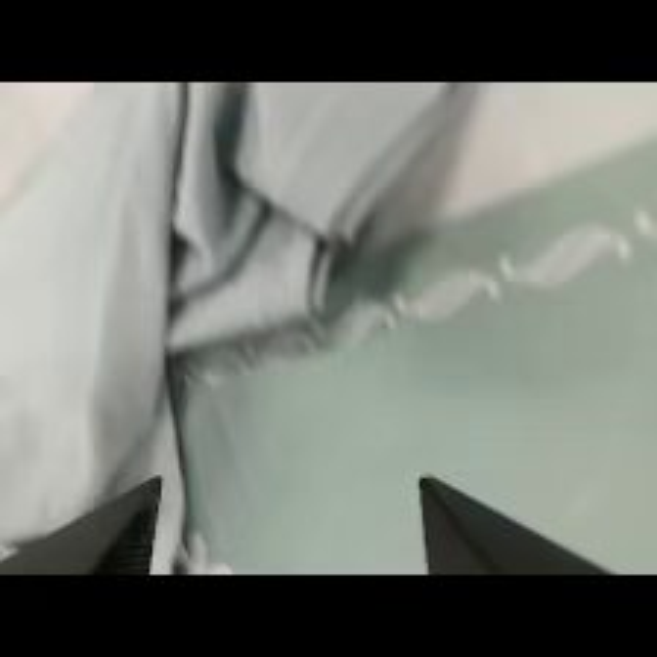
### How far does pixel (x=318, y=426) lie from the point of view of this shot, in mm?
247 millimeters

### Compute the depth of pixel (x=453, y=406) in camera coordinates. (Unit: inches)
8 inches

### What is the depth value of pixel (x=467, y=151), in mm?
182 millimeters

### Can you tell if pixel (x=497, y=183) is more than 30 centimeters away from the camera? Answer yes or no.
no

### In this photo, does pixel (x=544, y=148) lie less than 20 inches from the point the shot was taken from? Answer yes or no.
yes

